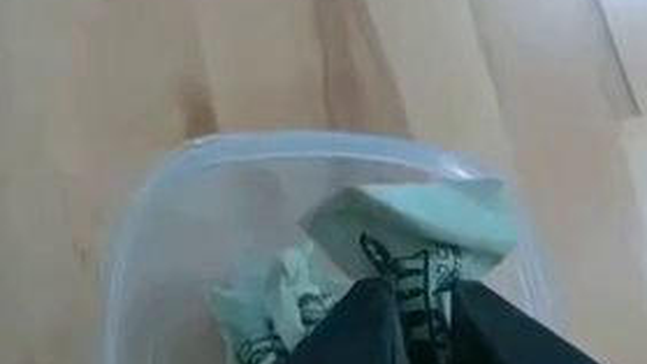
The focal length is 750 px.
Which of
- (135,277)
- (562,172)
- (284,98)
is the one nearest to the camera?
(135,277)

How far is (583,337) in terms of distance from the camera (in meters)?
0.21

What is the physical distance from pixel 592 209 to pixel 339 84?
0.09 metres

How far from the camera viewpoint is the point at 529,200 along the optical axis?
0.22 m

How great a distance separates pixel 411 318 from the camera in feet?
0.33

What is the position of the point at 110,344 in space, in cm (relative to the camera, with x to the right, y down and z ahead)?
(-4.6, 3.5, 16.5)

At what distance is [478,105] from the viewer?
0.22 m

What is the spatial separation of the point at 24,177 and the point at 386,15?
110mm

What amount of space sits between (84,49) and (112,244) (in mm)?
49

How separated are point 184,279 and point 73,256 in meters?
0.03

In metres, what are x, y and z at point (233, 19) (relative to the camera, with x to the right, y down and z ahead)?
(-0.024, -0.043, 0.203)

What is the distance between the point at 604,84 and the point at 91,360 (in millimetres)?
178

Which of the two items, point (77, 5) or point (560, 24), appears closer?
point (77, 5)

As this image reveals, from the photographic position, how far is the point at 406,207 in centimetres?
10.4

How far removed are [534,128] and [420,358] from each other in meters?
0.14

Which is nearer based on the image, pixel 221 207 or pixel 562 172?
pixel 221 207

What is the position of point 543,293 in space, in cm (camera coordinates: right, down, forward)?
(6.2, 3.1, 21.0)

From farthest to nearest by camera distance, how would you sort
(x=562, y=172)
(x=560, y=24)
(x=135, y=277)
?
(x=560, y=24) > (x=562, y=172) > (x=135, y=277)

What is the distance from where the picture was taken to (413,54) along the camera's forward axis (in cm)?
22.1

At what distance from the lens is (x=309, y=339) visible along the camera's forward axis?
3.36 inches

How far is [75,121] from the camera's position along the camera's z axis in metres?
0.18

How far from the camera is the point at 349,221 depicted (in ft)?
0.34

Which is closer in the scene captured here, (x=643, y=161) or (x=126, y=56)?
(x=126, y=56)
